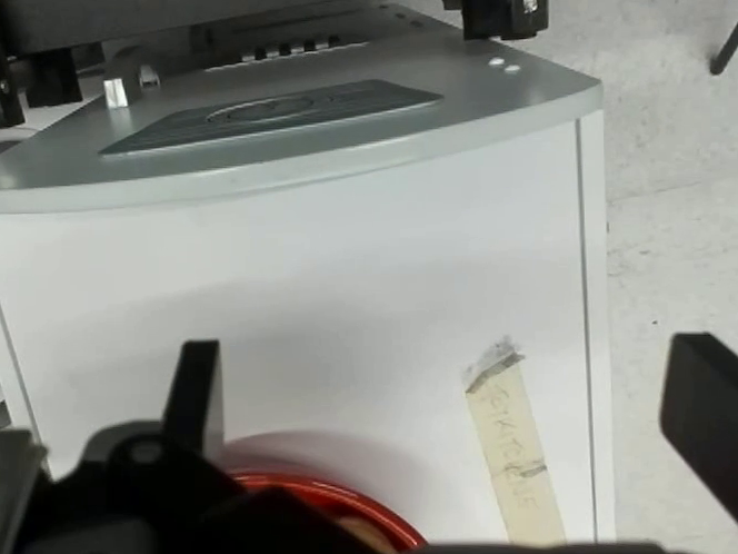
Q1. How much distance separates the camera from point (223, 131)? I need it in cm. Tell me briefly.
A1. Around 31.9 centimeters.

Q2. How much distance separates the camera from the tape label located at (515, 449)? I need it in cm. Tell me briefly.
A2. Around 35.4 centimeters.

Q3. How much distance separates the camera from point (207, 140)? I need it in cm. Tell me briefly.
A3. Around 30.3 centimeters.

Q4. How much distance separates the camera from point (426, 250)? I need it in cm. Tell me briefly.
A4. Around 32.2 centimeters.

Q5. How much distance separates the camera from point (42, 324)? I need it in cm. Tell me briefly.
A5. Around 32.9 centimeters.

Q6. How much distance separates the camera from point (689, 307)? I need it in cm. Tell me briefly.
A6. Around 120.9 centimeters.

